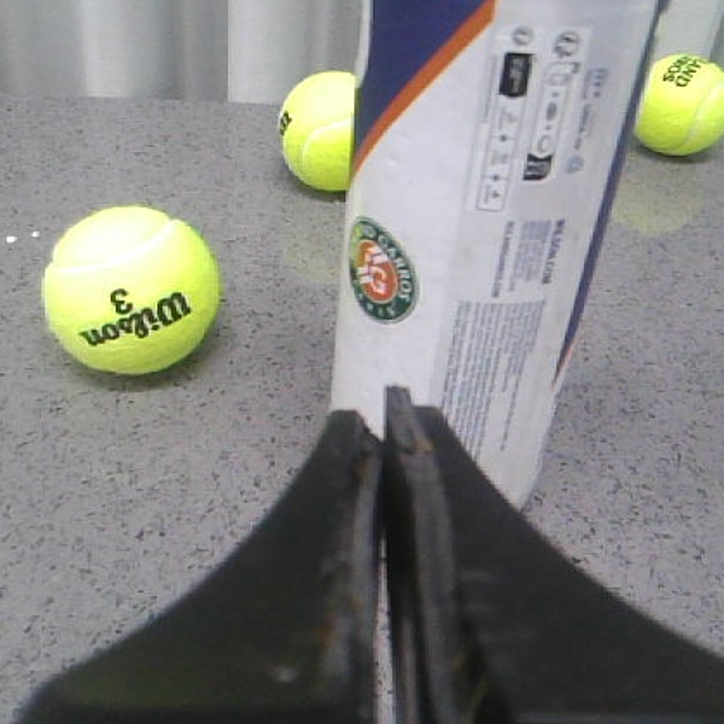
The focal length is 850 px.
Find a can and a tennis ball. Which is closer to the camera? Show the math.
Can: at (510, 7), depth ≈ 17.6 cm
Tennis ball: at (130, 291), depth ≈ 31.8 cm
Depths: 17.6 < 31.8
Closer: can
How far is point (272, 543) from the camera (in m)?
0.082
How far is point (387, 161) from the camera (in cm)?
20.9
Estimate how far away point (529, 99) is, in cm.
18.8
